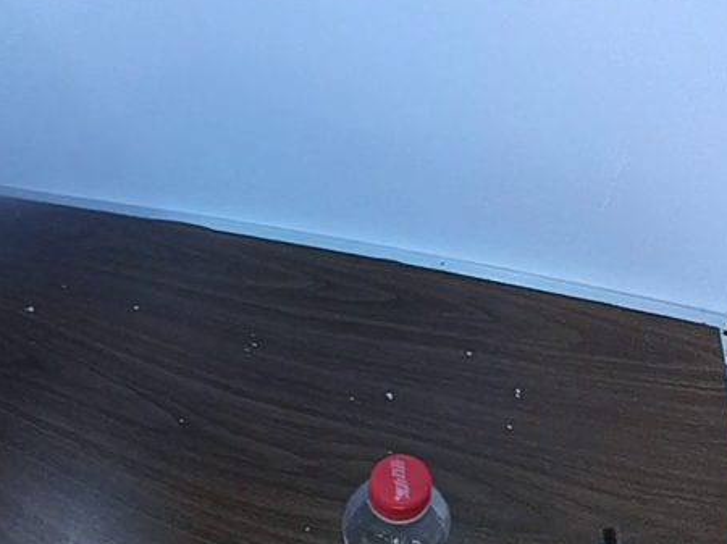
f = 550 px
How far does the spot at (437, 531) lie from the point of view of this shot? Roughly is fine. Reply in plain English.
I'd estimate 27 cm.
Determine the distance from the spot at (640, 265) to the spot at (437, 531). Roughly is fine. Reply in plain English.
About 38 cm apart.
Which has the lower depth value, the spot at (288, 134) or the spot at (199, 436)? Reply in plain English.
The spot at (199, 436) is nearer the lens.
